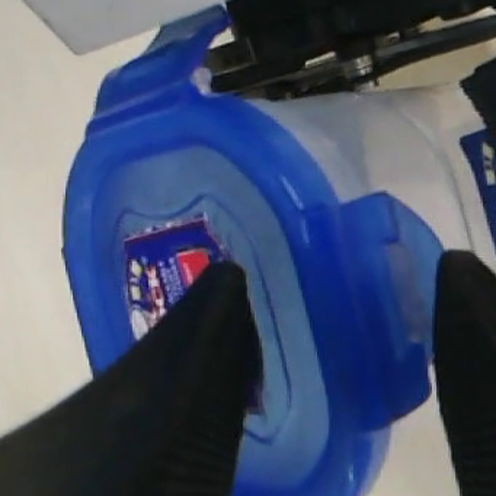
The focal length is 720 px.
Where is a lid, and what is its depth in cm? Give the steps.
Pixel: (186, 181)
Edges: (90, 123), (387, 435)
Size in pixels = √((387 - 90)² + (435 - 123)²) = 431 px
Actual size ≈ 7.9 cm
Distance = focal length · actual size / size in pixels = 720 · 7.9 / 431 = 13.2 cm
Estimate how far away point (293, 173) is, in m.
0.12
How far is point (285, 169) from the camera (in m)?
0.12
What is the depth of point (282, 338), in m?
0.12
